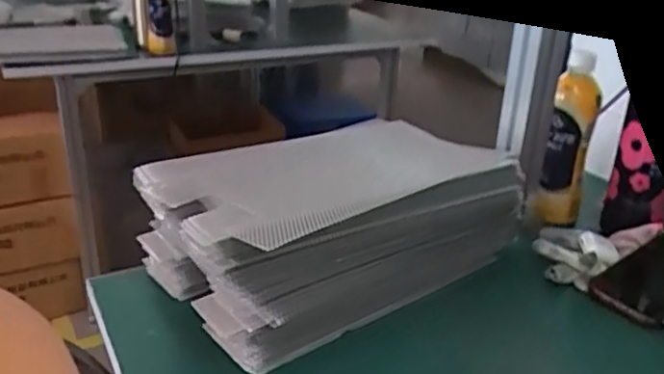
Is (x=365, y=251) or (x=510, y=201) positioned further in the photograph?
(x=510, y=201)

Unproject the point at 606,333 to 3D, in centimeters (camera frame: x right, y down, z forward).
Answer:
(28.7, 15.2, 67.1)

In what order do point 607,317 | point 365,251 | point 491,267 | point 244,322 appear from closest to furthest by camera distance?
point 244,322 → point 365,251 → point 607,317 → point 491,267

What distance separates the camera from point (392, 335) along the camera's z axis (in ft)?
2.080

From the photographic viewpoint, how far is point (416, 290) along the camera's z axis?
680 millimetres

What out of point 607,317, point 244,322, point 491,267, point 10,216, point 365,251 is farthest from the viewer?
point 10,216

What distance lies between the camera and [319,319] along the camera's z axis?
0.580 m

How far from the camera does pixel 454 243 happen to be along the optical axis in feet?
2.220

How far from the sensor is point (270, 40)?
2.289 m

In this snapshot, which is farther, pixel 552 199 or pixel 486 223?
pixel 552 199

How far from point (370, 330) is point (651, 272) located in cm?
43.6

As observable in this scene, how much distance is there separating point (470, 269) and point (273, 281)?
0.272 metres

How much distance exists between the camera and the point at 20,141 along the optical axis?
5.349 feet

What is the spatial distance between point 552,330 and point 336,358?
0.806ft

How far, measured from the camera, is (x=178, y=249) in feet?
2.083

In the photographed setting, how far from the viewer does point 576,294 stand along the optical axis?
0.700 m

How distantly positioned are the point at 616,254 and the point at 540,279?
0.322ft

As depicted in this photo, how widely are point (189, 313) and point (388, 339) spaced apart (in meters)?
0.193

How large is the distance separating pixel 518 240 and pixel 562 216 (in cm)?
7.8

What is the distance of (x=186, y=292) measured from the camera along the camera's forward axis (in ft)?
2.168

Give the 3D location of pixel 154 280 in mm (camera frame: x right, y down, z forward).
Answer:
(-186, 97, 673)

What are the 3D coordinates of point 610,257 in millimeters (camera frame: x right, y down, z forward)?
(313, 80, 722)
